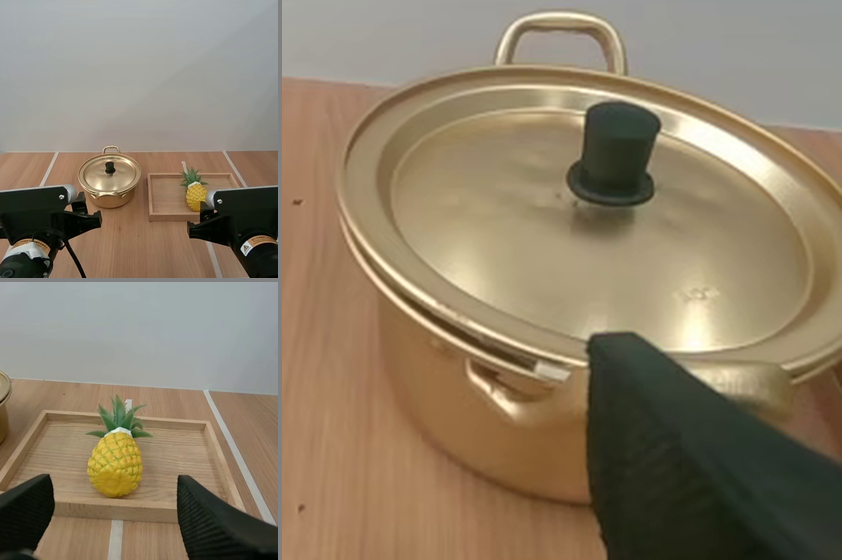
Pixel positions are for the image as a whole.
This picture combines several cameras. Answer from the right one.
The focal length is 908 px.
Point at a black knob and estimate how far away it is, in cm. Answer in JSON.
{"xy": [613, 157], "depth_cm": 26.9}
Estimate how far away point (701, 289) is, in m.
0.25
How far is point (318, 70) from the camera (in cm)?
49.0
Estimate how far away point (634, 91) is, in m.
0.35
